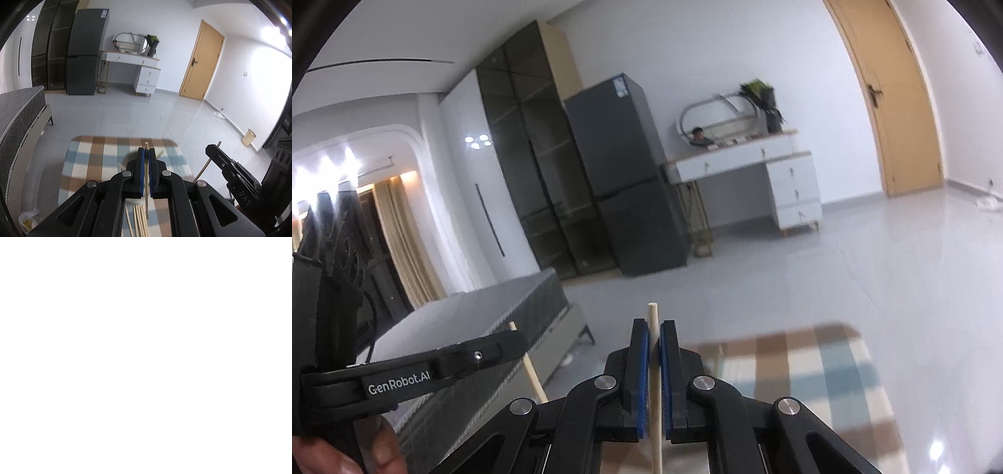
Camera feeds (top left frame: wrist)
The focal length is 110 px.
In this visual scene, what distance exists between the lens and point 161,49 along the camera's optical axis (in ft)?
6.139

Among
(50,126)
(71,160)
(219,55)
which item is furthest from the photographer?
(219,55)

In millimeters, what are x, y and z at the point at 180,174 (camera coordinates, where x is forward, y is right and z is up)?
(468, 162, -234)

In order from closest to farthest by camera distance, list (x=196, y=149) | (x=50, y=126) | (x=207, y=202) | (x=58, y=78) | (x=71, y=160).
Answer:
(x=207, y=202) < (x=71, y=160) < (x=50, y=126) < (x=196, y=149) < (x=58, y=78)

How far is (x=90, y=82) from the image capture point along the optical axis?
147.5cm

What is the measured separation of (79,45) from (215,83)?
3.205 meters

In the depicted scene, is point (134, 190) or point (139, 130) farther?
point (139, 130)

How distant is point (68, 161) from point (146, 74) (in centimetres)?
168.4

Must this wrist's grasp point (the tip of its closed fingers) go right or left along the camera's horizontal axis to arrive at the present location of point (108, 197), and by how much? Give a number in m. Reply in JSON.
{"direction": "left", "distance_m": 0.021}

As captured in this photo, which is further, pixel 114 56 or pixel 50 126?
pixel 114 56

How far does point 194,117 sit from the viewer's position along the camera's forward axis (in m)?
1.893

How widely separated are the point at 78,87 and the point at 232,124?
3255 millimetres

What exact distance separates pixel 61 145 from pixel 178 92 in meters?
2.639

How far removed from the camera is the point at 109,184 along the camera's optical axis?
0.210ft

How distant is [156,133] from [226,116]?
7.211ft

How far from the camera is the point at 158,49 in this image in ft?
6.125

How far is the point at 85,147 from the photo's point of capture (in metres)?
0.463

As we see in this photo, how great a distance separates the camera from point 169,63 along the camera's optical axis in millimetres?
2107

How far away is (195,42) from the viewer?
186.4 cm

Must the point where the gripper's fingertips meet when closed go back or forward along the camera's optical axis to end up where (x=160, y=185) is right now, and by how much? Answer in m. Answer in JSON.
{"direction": "back", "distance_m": 0.059}

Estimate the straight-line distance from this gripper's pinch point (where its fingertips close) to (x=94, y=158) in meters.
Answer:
0.390

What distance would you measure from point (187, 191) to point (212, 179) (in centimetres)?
116.6

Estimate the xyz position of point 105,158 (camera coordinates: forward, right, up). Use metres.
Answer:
(0.451, -0.170, -0.149)

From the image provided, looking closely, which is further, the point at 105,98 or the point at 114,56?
the point at 105,98

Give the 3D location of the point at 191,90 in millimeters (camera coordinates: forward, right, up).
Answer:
(2693, 1190, 883)

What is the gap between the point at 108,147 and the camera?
505 mm

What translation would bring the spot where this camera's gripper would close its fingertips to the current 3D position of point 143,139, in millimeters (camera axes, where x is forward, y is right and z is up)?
(480, -10, -47)
